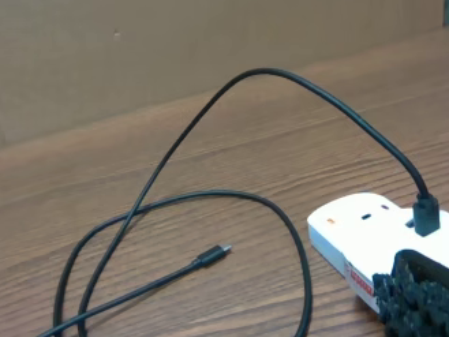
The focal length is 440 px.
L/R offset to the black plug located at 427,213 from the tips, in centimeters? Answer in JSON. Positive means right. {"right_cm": 14.3}
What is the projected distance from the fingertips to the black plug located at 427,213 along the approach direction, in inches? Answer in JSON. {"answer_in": 5.2}
